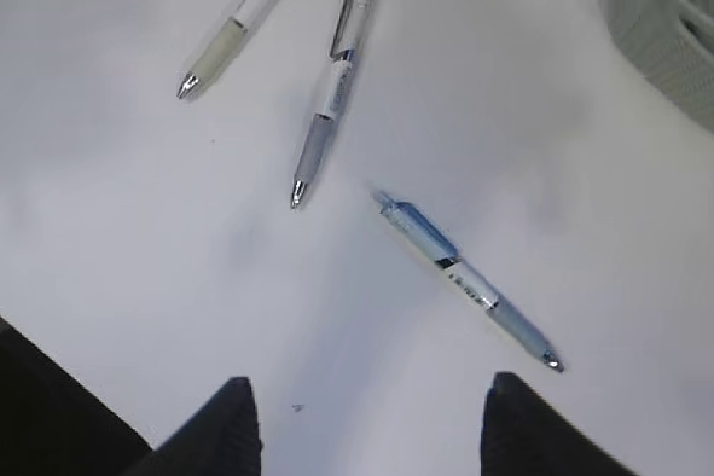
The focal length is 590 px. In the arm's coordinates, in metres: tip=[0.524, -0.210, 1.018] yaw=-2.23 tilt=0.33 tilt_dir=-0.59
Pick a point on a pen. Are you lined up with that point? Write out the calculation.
Pen: pixel (402, 214)
Spot straight below the gripper: (368, 272)
Gap right in the picture ≈ 0.019 m
Gap up in the picture ≈ 0.034 m
Picture right, in the arm's axes = (cos(yaw), sin(yaw)) = (cos(-2.23), sin(-2.23)) = (-0.612, -0.790)
Picture up, in the arm's axes = (-sin(yaw), cos(yaw)) = (0.790, -0.612)
Move = gap right × picture right + gap up × picture up = 0.019 × (-0.612, -0.790) + 0.034 × (0.790, -0.612) = (0.015, -0.036) m
New position = tip + move = (0.524, -0.210) + (0.015, -0.036) = (0.539, -0.246) m
Distance to move = √(0.015² + (-0.036)²) = 0.039 m
Lined up (within 0.02 m)? 0.039 ≥ 0.02, so no
